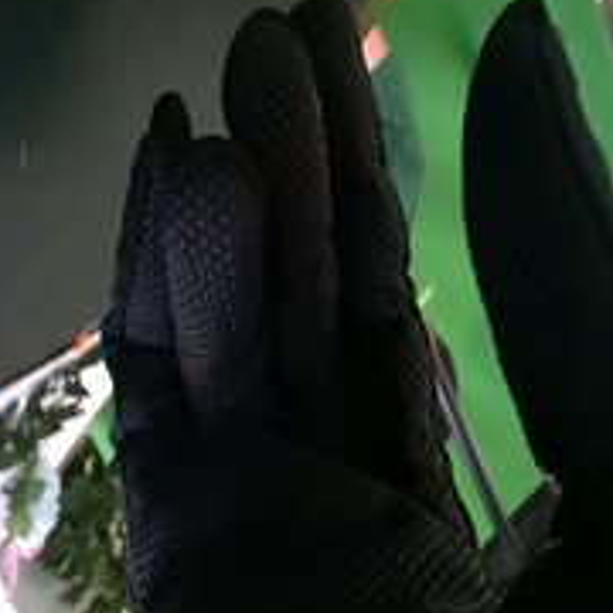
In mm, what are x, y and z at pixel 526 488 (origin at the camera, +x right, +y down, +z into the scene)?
(809, 376, 1458)

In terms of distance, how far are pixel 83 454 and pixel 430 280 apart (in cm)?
287.8

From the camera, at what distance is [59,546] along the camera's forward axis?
2890 mm

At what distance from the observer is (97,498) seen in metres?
3.001

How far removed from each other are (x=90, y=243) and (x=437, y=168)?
4.233ft

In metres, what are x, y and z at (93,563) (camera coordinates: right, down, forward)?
(-1.664, 1.128, 2.986)

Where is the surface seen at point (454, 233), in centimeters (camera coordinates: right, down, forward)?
(51.4, -14.5, 135.0)

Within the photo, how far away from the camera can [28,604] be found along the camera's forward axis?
8.926 ft

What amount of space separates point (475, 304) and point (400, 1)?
0.645 metres

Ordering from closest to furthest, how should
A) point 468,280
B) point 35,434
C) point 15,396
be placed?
point 15,396
point 35,434
point 468,280

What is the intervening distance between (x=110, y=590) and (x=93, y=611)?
0.135 meters

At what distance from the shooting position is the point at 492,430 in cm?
144.0

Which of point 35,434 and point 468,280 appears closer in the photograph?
point 35,434

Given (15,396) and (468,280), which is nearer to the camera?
(15,396)

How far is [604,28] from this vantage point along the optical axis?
3.822 feet

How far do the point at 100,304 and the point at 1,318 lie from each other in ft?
0.272

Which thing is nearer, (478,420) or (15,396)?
(15,396)

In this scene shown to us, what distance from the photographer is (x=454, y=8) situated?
1.254 m

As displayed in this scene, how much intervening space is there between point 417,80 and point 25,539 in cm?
125.8

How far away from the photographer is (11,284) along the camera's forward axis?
0.453 feet

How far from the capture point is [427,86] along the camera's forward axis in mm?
1278

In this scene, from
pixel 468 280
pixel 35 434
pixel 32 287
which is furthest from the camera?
pixel 468 280

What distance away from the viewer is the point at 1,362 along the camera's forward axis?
0.165 meters
